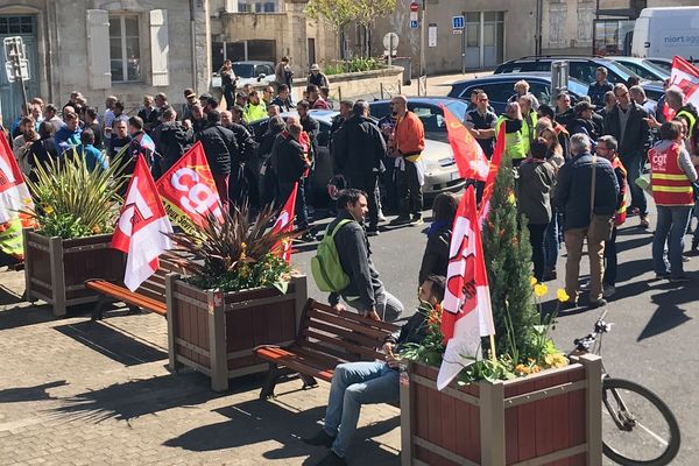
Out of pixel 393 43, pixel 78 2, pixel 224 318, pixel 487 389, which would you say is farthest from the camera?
pixel 393 43

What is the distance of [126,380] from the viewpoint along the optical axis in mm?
10250

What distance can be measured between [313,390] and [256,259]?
1.20 metres

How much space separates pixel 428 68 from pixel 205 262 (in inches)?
1571

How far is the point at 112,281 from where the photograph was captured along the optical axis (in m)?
12.9

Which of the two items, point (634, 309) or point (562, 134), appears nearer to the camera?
point (634, 309)

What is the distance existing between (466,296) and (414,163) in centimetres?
1001

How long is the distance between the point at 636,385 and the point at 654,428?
0.32m

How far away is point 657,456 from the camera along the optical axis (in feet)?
25.8

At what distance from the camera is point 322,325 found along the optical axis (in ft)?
30.7

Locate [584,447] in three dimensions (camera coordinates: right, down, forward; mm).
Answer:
(1448, 1325, 7281)

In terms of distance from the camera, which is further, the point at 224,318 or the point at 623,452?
the point at 224,318

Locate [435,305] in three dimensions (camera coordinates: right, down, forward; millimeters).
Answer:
(565, 481, 7793)

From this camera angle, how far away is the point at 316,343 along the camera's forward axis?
9.51 metres

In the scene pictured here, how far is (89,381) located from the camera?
1025 cm

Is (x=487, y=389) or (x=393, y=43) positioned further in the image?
(x=393, y=43)

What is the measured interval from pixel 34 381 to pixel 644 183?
23.8 feet

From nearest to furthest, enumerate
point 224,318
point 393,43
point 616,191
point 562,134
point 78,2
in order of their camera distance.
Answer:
point 224,318 → point 616,191 → point 562,134 → point 78,2 → point 393,43

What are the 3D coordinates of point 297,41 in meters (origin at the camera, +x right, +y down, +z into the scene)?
(-1.97, -7.27, 44.78)

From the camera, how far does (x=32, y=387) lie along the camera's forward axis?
10.1 meters

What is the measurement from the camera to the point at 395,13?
4828 cm

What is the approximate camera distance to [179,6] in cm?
2970

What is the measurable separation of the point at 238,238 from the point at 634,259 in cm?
634
